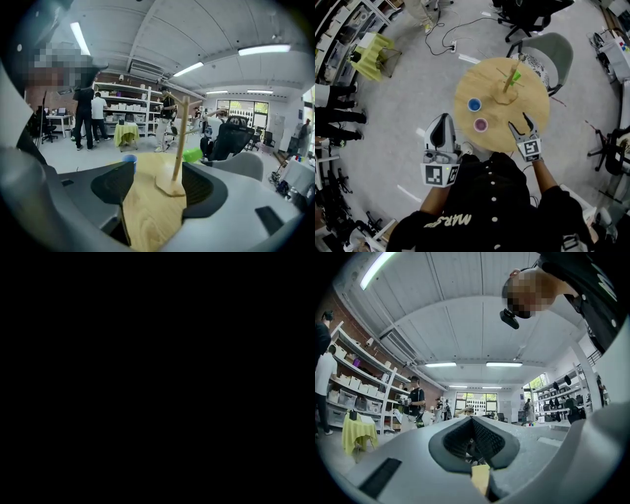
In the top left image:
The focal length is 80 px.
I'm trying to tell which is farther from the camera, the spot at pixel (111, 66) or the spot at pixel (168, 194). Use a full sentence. Ranking the spot at pixel (111, 66) and the spot at pixel (168, 194) by depth, the farther comes out as the spot at pixel (111, 66).
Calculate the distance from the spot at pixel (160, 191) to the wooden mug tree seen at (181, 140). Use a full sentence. A string stretched from the spot at pixel (160, 191) to the wooden mug tree seen at (181, 140) would measure 20.8 centimetres.
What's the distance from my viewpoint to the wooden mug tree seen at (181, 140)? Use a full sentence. In camera coordinates, the wooden mug tree seen at (181, 140) has a depth of 25.4 centimetres.
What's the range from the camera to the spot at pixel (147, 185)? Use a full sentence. The spot at pixel (147, 185) has a depth from the camera of 26.0 centimetres.
